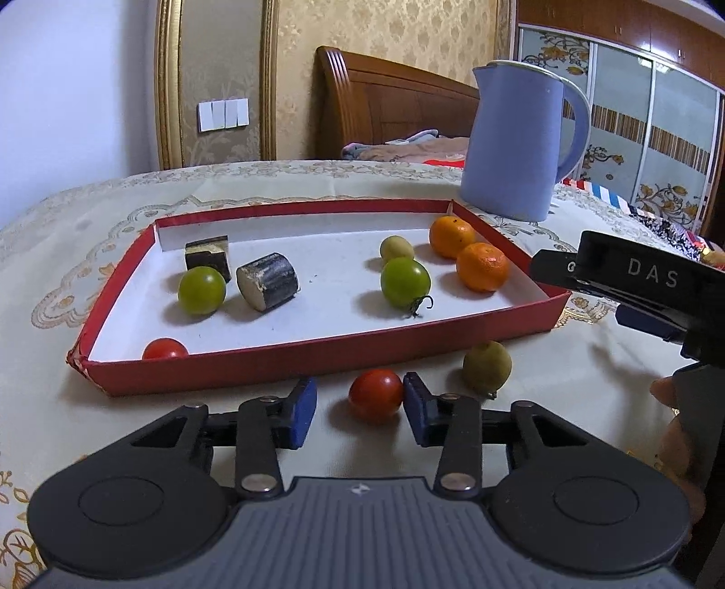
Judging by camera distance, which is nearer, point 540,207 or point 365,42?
point 540,207

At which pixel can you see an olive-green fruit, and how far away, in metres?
(487,366), 0.170 metres

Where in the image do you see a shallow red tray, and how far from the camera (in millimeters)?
(316, 357), 169 millimeters

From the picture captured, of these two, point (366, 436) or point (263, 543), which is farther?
point (366, 436)

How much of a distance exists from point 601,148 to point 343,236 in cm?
348.0

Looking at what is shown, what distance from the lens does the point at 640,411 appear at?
0.519 feet

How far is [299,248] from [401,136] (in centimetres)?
135.9

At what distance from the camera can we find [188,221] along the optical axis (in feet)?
0.934

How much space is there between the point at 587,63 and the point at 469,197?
3372 mm

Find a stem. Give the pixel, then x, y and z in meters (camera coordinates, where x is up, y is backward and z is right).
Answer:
(416, 305), at (-0.003, -0.229, 0.039)

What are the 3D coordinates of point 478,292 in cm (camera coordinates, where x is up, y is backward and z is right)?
(0.8, -26.5, 9.7)

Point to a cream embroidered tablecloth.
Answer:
[91,217]

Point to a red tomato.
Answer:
(166,349)

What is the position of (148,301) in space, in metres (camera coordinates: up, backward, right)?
(-0.001, -0.226, -0.162)

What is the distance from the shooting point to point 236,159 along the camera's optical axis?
96.3 cm

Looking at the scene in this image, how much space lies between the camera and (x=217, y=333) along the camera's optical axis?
20.6 centimetres

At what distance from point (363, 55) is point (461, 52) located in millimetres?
1108

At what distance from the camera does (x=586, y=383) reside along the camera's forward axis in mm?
183

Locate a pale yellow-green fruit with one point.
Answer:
(396, 248)

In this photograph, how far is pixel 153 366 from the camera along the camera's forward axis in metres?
0.142

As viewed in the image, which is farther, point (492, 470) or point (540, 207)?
point (540, 207)

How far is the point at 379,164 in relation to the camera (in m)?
0.642

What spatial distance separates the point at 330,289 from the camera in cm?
25.5
